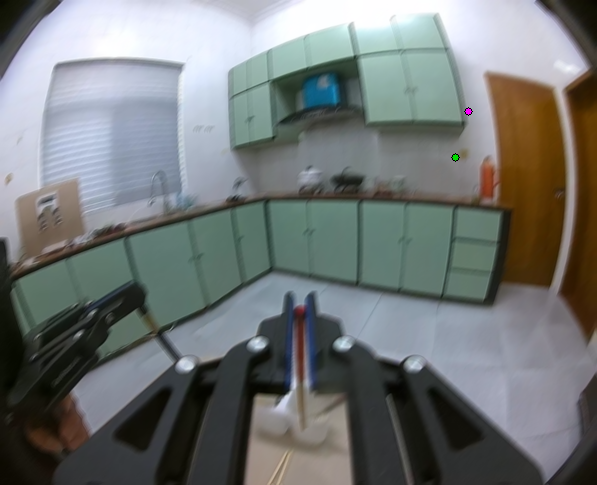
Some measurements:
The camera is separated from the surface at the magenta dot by 136 centimetres.
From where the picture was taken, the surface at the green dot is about 159 centimetres away.
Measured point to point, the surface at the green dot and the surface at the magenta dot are 49 centimetres apart.
